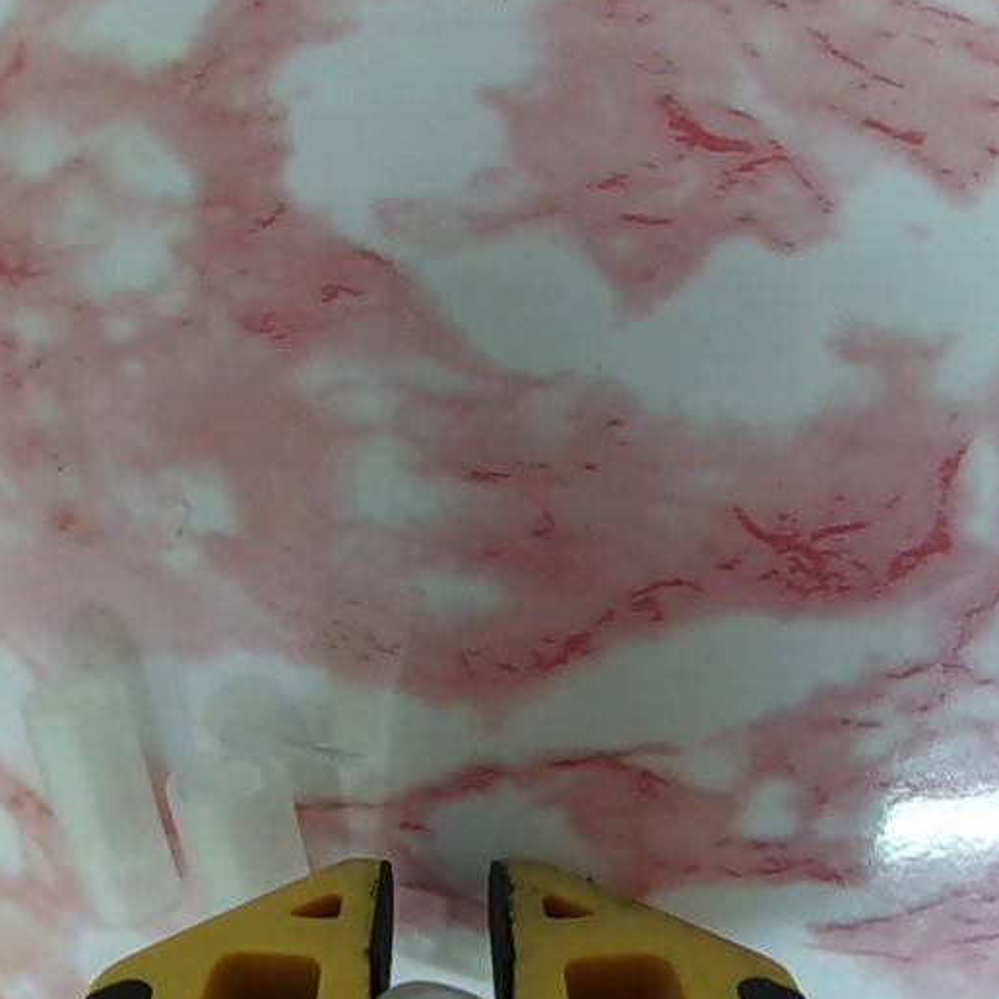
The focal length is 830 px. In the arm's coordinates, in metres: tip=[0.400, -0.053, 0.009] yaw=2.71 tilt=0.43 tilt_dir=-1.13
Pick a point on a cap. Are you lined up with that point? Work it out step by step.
Cap: pixel (82, 720)
Spot straight below the gripper: (471, 879)
Gap right in the picture ≈ -0.056 m
Gap up in the picture ≈ 0.013 m
Picture right, in the arm's axes = (cos(yaw), sin(yaw)) = (cos(2.71), sin(2.71)) = (-0.908, 0.418)
Picture up, in the arm's axes = (-sin(yaw), cos(yaw)) = (-0.418, -0.908)
Move = gap right × picture right + gap up × picture up = -0.056 × (-0.908, 0.418) + 0.013 × (-0.418, -0.908) = (0.045, -0.035) m
Goal = tip + move = (0.400, -0.053) + (0.045, -0.035) = (0.445, -0.088) m
Distance to move = √(0.045² + (-0.035)²) = 0.057 m
Lined up (within 0.02 m)? 0.057 ≥ 0.02, so no
